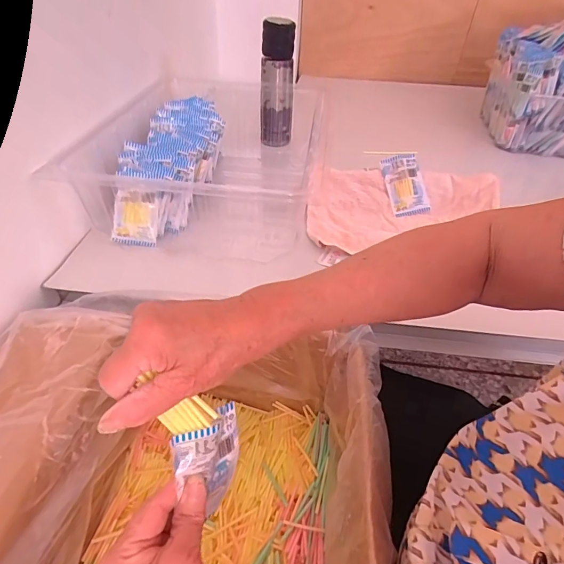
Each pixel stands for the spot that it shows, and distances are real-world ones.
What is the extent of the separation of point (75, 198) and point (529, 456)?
53.6 centimetres

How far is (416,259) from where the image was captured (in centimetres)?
29.8

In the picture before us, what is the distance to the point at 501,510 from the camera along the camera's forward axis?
253 mm

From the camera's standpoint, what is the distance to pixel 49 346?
1.212 ft

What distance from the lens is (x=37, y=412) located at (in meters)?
0.305

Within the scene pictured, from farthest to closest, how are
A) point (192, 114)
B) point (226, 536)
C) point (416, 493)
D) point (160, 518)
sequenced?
point (192, 114), point (416, 493), point (226, 536), point (160, 518)

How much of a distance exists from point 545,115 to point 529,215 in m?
0.689

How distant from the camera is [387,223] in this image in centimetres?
61.6

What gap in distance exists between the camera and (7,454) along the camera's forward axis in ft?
0.891

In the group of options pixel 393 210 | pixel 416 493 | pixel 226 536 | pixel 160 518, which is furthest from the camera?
pixel 393 210

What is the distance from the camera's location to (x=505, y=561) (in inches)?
8.83

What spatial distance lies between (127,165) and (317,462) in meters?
0.505

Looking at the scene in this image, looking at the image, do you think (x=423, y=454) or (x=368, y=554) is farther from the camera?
(x=423, y=454)

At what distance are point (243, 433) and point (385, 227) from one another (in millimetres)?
378

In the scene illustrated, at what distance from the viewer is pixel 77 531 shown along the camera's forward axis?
326 millimetres

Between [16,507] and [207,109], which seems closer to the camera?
[16,507]

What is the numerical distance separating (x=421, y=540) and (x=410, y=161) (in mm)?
558

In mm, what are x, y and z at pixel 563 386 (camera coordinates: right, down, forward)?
(171, 63, 229)

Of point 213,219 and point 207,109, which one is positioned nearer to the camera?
point 213,219

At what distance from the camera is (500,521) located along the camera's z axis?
0.244 meters

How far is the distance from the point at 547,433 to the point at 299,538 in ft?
0.942

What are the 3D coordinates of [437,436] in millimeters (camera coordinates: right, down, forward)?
(229, 227, 556)

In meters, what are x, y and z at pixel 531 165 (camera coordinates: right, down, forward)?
(0.575, -0.269, 0.872)
